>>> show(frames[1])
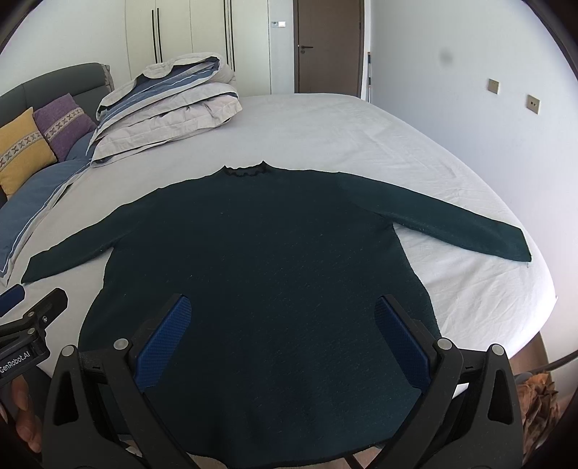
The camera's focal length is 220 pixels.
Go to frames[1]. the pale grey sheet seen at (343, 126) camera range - 76.6 centimetres
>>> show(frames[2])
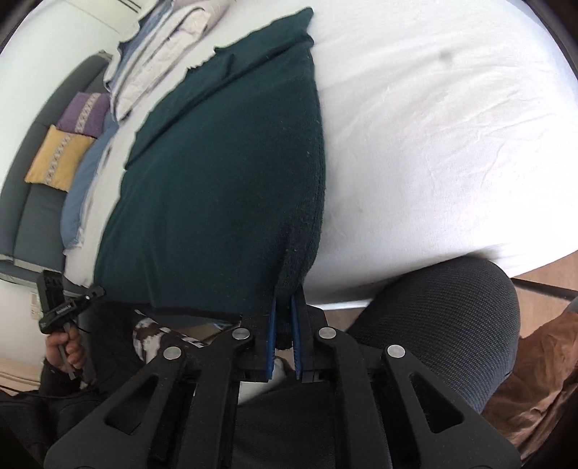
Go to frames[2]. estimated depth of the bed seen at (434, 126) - 11.8 centimetres
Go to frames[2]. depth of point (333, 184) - 15.6 centimetres
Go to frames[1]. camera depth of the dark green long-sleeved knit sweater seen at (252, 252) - 30.5 centimetres
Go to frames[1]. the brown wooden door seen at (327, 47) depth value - 204.9 centimetres
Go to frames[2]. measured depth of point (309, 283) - 17.2 centimetres
